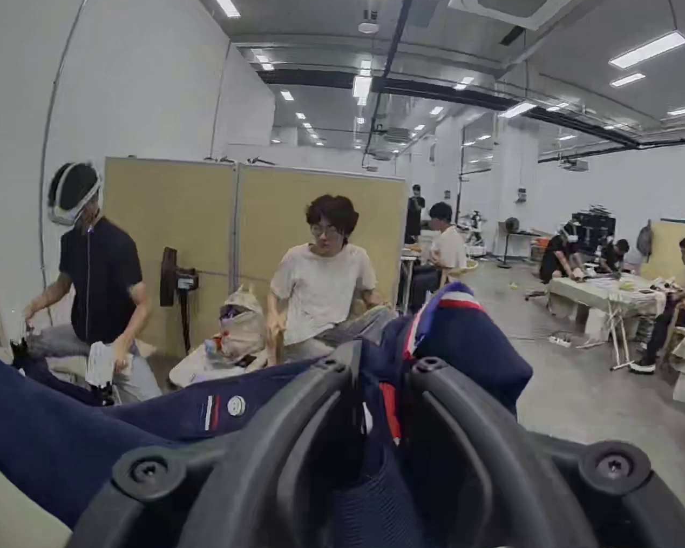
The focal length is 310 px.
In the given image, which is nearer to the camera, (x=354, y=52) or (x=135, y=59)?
(x=135, y=59)

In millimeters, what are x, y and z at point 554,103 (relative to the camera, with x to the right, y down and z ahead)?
(5367, -4144, 5642)

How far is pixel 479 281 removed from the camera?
514.3 centimetres

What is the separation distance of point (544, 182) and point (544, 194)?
30.7 centimetres

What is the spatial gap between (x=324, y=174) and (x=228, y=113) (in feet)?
9.031

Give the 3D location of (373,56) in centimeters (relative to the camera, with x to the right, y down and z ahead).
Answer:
(59.6, -488.7, 572.5)

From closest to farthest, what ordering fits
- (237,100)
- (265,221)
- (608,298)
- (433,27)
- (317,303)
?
(317,303) < (265,221) < (608,298) < (237,100) < (433,27)

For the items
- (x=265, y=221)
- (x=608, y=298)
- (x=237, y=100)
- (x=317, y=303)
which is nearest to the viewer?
(x=317, y=303)

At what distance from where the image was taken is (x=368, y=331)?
4.433 ft

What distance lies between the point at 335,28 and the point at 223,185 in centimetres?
624.5

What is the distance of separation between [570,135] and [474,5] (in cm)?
670.7

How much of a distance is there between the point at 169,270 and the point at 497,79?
294.53 inches

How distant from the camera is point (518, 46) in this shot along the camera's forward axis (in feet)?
16.071

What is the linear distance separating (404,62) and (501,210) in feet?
13.893

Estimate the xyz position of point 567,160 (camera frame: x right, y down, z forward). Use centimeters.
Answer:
(617.3, -292.6, 648.3)

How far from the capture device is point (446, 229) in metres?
2.831

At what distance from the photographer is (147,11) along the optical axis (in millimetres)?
1425

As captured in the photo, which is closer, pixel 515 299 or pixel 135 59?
pixel 135 59

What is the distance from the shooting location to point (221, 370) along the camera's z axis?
5.075ft

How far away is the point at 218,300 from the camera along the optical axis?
183.0cm

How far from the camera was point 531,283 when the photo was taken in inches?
198.46

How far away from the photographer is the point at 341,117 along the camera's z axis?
6309mm
